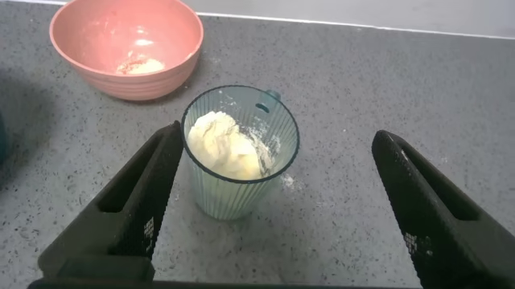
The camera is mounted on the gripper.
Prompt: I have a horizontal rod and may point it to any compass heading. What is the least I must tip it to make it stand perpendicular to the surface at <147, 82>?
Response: approx. 13°

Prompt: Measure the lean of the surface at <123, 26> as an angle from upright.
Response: approx. 35°

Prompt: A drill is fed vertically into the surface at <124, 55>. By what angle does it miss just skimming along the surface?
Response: approx. 62°

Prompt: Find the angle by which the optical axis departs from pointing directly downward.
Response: approx. 35°

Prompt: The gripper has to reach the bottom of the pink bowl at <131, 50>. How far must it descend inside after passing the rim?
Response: approx. 6.5 cm

